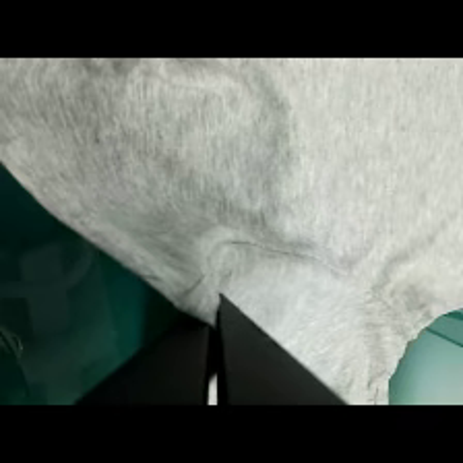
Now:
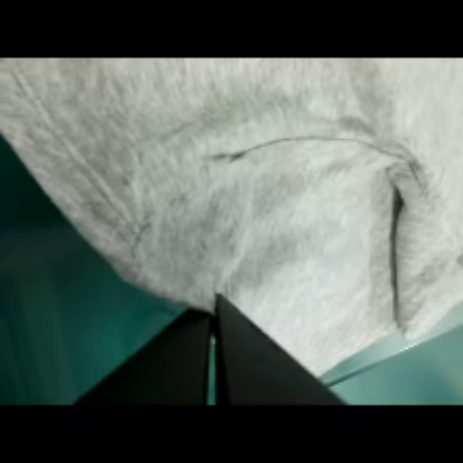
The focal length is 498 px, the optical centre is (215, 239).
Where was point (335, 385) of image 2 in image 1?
out of view
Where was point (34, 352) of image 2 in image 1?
out of view
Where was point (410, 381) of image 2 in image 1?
out of view
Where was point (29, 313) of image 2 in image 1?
out of view
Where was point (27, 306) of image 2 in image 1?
out of view
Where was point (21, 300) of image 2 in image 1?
out of view
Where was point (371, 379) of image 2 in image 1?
out of view
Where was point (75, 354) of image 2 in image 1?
out of view
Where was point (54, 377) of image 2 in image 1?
out of view
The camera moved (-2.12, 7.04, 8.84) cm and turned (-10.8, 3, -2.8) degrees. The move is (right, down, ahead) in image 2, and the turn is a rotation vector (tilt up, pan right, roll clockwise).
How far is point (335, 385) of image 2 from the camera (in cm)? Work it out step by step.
In image 1: out of view, so can't triangulate
Depth ≈ 33.9 cm
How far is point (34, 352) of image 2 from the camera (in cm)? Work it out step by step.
In image 1: out of view, so can't triangulate
Depth ≈ 21.3 cm
